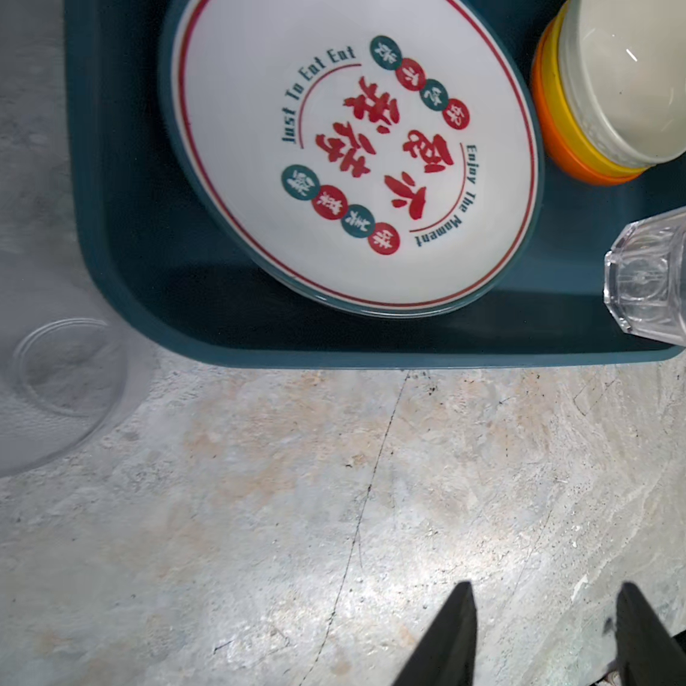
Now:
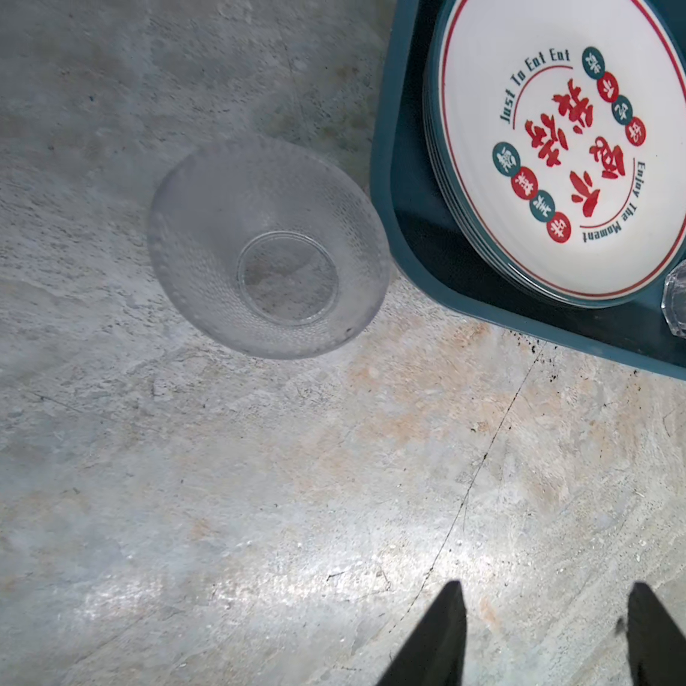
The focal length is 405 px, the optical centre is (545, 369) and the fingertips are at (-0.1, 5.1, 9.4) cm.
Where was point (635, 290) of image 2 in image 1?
[487, 281]
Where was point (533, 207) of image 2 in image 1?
[347, 225]
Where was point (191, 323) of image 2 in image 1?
out of view
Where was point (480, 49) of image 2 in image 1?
[232, 74]
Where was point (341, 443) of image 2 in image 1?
[195, 516]
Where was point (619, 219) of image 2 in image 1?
[457, 212]
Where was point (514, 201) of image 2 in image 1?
[320, 225]
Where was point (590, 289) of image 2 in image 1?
[436, 295]
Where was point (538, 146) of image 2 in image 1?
[338, 158]
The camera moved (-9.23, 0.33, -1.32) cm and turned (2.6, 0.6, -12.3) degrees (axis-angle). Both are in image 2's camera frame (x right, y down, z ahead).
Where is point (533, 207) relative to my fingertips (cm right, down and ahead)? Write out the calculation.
Same point in image 1: (347, 225)
Lens distortion: small
With the camera's turn undone = (347, 225) rotated by (-2.6, -0.6, 12.3) degrees = (378, 206)
Parallax in x = 378 - 533 = -155 px
Pixels from centre = 378 - 545 = -167 px
Depth = (focal length * move right - pixels from centre * move ahead) / parallax = (405 * (-9.23) - (-167) * (-1.32)) / (-155) = (-3738.15 - 220.44) / (-155) = -3958.59 / (-155) = 25.5 cm
Right of the camera ~ -0.7 cm
Down from the camera ~ -9.5 cm
Offset = (right, down, depth) - fingertips = (-0.7, -9.5, 25.5) - (-0.1, 5.1, 9.4) = (-0.6, -14.6, 16.1) cm
Would the fingertips close on that exact spot? no
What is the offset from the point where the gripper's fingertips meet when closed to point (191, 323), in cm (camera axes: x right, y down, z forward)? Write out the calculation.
Same point in image 1: out of view, so can't triangulate
Estimated depth ~ 13.4 cm
Right of the camera = (x - centre x) * depth / focal length = (191 - 545) * 13.4 / 405 = -11.7 cm
Down from the camera = (y - centre y) * depth / focal length = (323 - 369) * 13.4 / 405 = -1.5 cm
Offset = (right, down, depth) - fingertips = (-11.7, -1.5, 13.4) - (-0.1, 5.1, 9.4) = (-11.6, -6.6, 4.0) cm
Would the fingertips close on that exact spot? no
